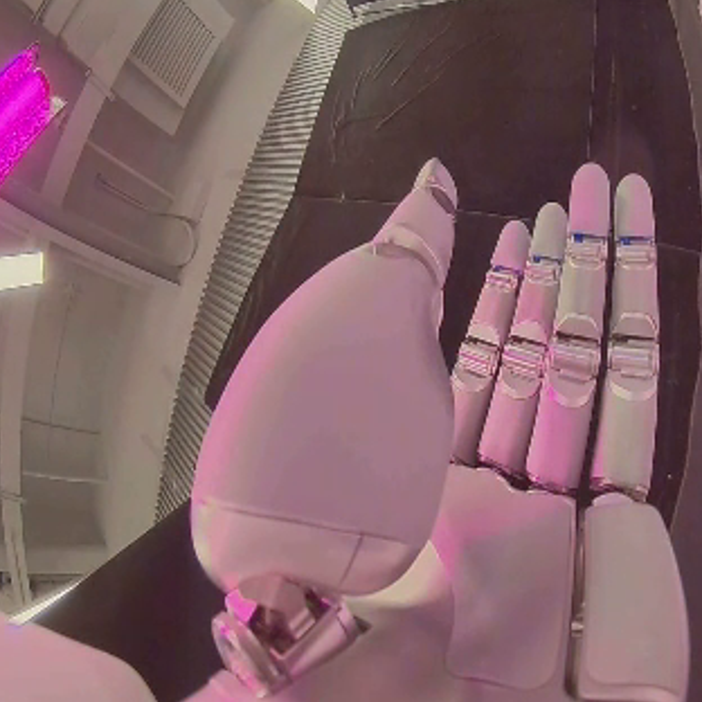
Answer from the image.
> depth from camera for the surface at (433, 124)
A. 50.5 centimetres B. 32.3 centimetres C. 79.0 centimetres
C
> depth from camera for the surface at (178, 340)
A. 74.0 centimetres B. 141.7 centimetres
B
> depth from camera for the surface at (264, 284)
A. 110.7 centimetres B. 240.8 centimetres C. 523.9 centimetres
A
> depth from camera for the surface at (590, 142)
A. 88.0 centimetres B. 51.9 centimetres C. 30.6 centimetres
B
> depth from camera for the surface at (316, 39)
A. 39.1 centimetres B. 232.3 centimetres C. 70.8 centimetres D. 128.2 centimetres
D
